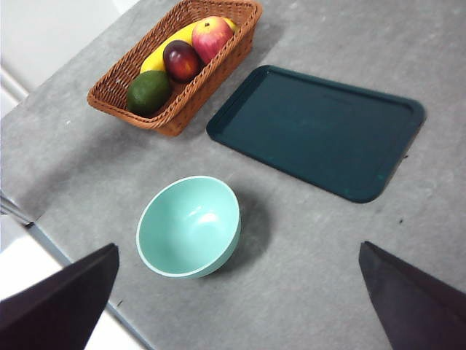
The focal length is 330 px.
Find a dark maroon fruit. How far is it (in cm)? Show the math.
Pixel: (180, 60)
Opposite edges: (167, 71), (195, 51)
Size in the image = sqrt((195 - 167)^2 + (71 - 51)^2) = 34 px
Physical size ≈ 5.8 cm
Depth = focal length * physical size / size in the image = 330 * 5.8 / 34 = 56.3 cm
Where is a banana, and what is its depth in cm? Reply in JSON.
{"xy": [156, 58], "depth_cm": 57.0}
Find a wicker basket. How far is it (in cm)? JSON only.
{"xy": [174, 124], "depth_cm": 49.6}
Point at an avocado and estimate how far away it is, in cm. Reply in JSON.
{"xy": [149, 91], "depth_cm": 51.8}
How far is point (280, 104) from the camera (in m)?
0.495
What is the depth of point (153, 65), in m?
0.570
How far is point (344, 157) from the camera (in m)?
0.411
